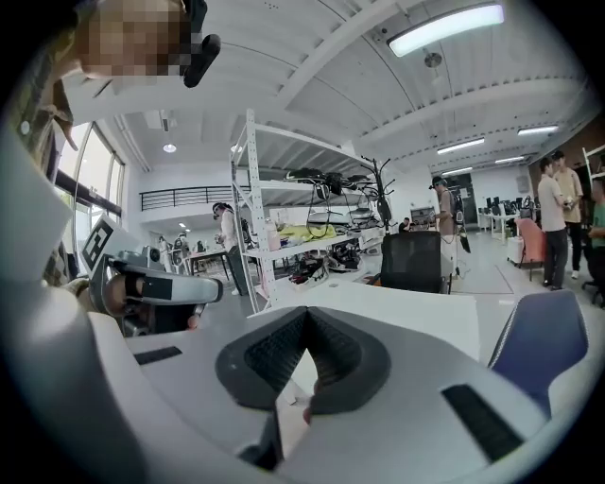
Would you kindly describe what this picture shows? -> A fisheye view from a gripper shows a bright, open workspace with white shelving full of cables and equipment, chairs, desks and several people standing around.
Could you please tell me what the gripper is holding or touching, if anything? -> Nothing clearly visible
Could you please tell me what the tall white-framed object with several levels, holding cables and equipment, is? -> A shelving unit
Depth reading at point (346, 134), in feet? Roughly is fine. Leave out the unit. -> 8
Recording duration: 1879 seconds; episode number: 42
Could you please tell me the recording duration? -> 1879 seconds
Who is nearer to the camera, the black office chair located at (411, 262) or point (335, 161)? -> black office chair located at (411, 262)
